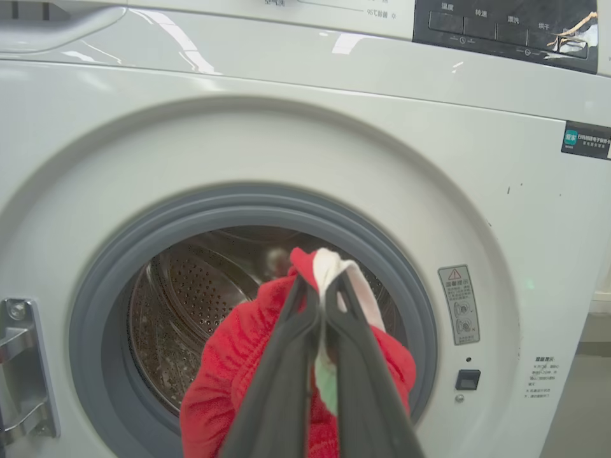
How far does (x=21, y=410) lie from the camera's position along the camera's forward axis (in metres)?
0.26

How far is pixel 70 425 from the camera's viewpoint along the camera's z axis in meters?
0.28

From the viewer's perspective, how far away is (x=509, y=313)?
0.863 feet

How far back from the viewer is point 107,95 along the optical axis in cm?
21.8

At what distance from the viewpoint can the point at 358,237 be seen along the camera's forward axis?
10.07 inches

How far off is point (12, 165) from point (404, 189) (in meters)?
0.29

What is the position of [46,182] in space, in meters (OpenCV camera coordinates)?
(-0.191, -0.035, 0.235)

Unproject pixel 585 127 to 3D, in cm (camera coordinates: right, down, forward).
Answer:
(22.0, -8.1, 23.0)

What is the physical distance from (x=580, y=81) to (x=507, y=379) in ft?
0.87

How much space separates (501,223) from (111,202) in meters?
0.31

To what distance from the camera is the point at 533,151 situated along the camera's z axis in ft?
0.76

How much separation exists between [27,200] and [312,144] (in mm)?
216

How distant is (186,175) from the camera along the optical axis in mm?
243

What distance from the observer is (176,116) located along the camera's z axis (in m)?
0.23

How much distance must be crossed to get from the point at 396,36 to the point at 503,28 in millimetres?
80

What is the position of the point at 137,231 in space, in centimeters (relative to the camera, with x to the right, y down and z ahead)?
(-13.2, 0.3, 24.9)

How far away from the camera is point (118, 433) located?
0.945 feet

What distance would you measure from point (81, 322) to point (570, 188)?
1.373 feet
